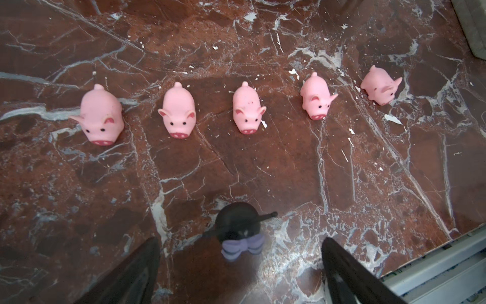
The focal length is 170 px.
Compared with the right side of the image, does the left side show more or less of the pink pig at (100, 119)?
more
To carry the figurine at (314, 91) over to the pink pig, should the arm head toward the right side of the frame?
no
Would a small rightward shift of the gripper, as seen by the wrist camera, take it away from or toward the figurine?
toward
